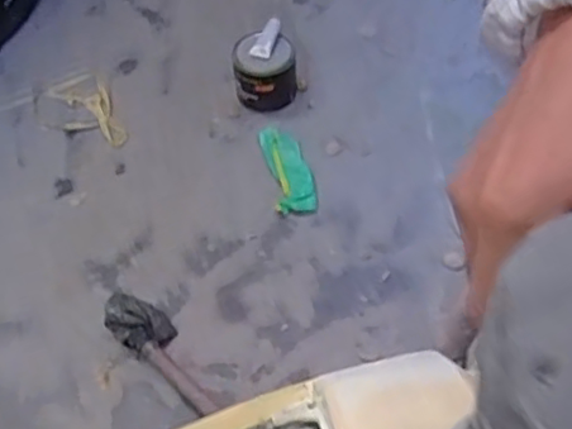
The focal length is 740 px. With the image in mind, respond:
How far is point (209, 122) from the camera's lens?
1862mm

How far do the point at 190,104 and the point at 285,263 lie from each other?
54.1cm

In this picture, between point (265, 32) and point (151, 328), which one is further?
point (265, 32)

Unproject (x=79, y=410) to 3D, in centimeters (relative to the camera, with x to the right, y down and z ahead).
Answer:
(-40.3, 38.3, 143.7)

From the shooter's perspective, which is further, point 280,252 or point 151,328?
point 280,252

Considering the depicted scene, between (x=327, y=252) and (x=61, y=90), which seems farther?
(x=61, y=90)

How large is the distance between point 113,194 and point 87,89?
401 mm

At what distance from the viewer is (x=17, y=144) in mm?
1839

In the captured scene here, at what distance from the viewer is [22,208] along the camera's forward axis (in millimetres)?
1723

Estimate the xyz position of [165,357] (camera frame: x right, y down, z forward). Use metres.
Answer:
(-0.237, 0.280, 1.447)

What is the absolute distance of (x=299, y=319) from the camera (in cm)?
152.8

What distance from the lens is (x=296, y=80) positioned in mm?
1879

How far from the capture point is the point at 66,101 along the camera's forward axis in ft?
6.448

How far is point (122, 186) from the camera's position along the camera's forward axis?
1746mm

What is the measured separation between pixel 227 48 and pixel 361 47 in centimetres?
35.6

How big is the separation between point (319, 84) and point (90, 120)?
1.924 feet

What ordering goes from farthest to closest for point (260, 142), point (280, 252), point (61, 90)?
point (61, 90), point (260, 142), point (280, 252)

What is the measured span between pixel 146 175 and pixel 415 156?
64.3cm

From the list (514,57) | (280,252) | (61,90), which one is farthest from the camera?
(61,90)

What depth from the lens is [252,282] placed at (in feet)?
5.195

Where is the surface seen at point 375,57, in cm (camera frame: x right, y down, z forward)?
(23.5, -41.3, 197.3)

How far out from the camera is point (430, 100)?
1877mm

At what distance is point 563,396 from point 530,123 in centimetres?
12.1
